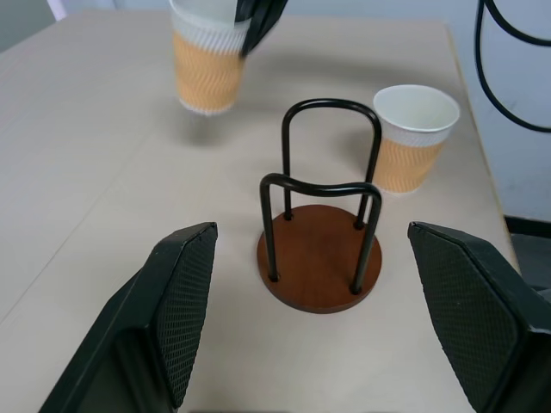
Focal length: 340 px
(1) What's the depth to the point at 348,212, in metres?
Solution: 0.314 m
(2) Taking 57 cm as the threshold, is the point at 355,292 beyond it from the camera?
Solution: No
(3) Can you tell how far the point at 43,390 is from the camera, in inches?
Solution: 8.9 in
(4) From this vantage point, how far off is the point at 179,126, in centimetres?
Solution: 41.9 cm
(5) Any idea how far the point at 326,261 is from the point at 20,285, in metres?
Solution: 0.257 m
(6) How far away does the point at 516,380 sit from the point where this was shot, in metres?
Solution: 0.061 m
